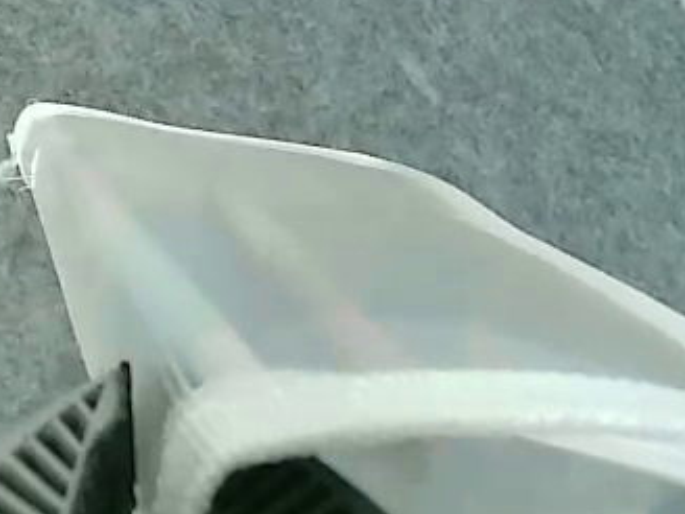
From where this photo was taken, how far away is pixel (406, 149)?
Somewhere near 32.5 cm.
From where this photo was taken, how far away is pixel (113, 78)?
Somewhere near 28.4 cm.
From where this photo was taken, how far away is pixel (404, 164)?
Somewhere near 32.2 cm.
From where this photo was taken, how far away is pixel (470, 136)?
Somewhere near 33.8 cm.
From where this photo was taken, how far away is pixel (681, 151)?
Somewhere near 38.3 cm.
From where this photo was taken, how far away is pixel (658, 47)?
Somewhere near 39.4 cm.
